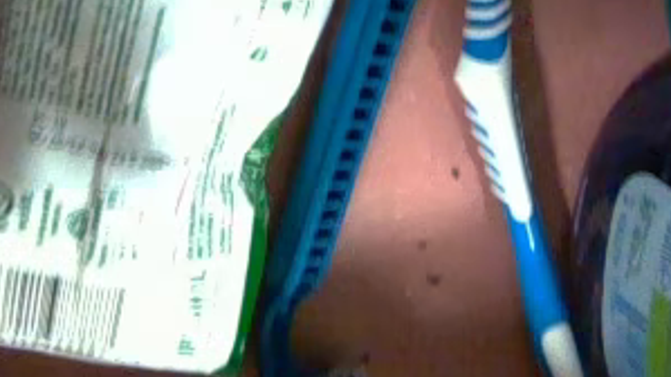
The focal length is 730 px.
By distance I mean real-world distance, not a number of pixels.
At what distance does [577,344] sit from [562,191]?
4.2cm

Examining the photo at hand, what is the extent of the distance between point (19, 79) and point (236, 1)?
35 millimetres

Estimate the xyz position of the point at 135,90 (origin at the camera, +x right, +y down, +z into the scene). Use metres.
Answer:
(-0.031, -0.015, 0.108)

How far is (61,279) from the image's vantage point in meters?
0.116

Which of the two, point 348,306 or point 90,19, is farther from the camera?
point 348,306

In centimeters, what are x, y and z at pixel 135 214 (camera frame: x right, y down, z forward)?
(-3.2, 0.4, 11.5)

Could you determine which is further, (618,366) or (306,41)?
(618,366)

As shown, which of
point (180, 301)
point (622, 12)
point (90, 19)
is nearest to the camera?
point (90, 19)

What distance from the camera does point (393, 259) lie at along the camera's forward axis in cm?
17.4

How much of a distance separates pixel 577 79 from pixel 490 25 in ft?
0.111

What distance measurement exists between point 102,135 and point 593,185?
11.3cm

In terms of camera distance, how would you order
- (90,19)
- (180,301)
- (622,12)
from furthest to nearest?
(622,12) > (180,301) > (90,19)

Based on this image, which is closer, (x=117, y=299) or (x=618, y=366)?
(x=117, y=299)

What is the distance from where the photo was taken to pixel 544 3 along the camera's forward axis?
6.23 inches

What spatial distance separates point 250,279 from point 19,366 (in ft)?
0.224

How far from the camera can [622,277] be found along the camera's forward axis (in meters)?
0.163

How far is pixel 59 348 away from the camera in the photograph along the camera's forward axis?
121 mm

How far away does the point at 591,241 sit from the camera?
174 millimetres

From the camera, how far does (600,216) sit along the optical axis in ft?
0.554

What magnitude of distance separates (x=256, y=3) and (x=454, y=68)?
0.062 meters

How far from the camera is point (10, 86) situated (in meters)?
0.106

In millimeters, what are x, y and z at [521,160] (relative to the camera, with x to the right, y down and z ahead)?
(39, -6, 160)

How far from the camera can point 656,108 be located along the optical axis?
16.4 centimetres
